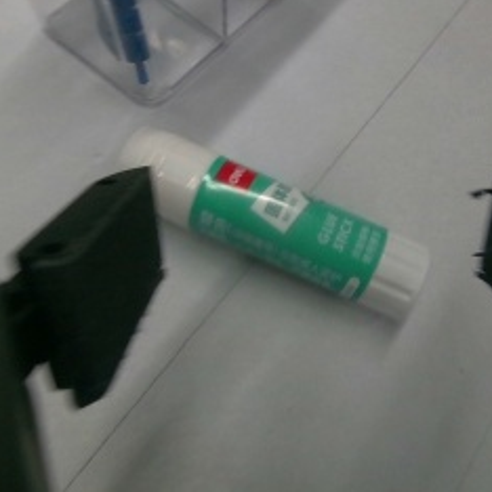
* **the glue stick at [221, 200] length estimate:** 9.7 centimetres
